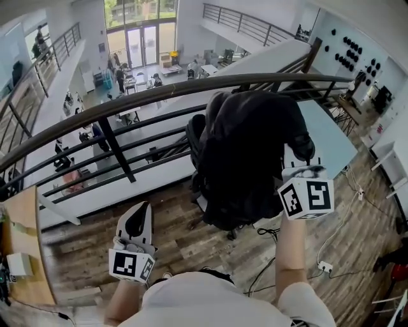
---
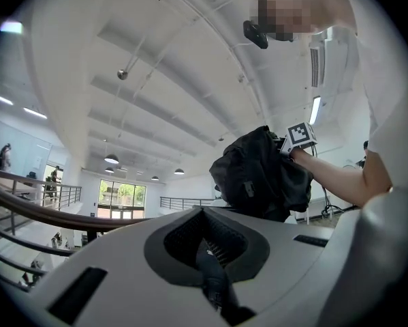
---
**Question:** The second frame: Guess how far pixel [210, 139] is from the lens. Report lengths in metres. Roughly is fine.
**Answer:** 4.7 m

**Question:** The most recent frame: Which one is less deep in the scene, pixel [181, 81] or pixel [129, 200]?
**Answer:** Pixel [181, 81]

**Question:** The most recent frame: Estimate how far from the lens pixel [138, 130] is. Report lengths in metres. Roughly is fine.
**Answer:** 3.7 m

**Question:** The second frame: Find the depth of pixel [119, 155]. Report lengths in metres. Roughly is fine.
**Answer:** 4.9 m

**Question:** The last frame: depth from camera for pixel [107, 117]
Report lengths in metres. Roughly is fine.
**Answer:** 2.7 m

